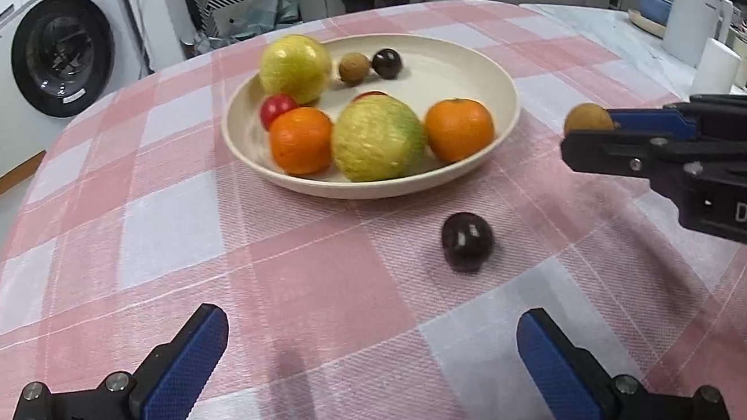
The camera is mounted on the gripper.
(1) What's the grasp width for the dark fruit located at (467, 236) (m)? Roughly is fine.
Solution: roughly 0.02 m
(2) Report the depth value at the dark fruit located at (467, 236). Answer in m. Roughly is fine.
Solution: I'd say 0.14 m.
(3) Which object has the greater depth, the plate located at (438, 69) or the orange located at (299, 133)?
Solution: My answer is the plate.
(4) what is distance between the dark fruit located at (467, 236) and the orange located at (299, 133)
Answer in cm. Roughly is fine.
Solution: Roughly 10 cm in a straight line.
